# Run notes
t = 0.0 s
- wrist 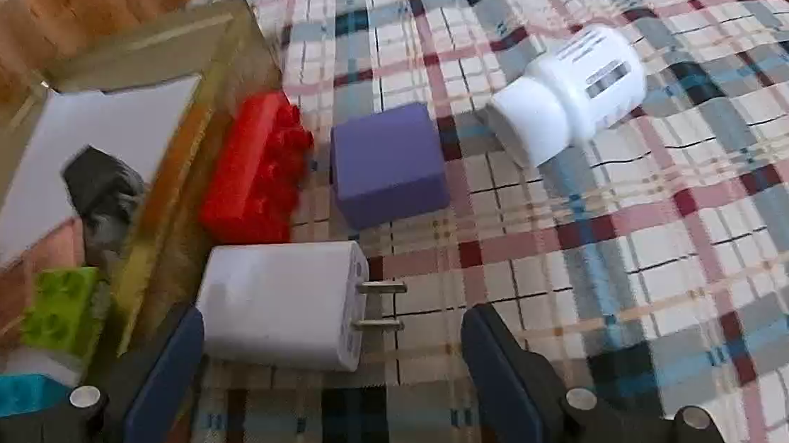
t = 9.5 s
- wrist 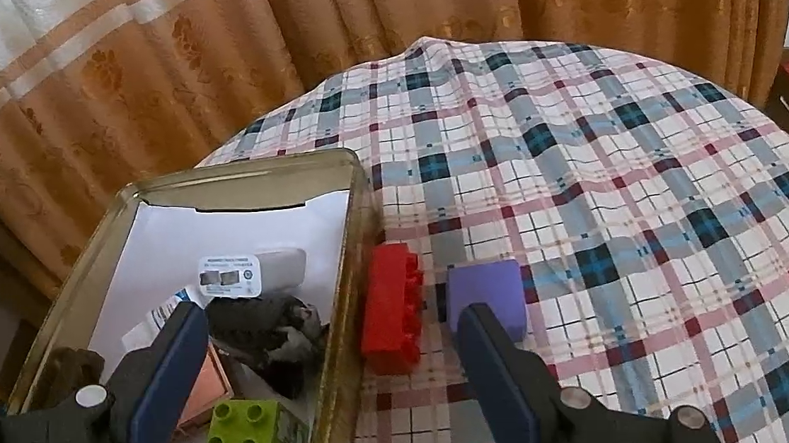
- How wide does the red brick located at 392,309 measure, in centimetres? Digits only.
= 2.7
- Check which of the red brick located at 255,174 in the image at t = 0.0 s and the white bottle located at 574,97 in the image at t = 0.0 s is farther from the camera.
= red brick
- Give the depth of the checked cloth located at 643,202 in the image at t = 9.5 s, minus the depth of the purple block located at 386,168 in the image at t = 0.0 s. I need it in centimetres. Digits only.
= 6.5
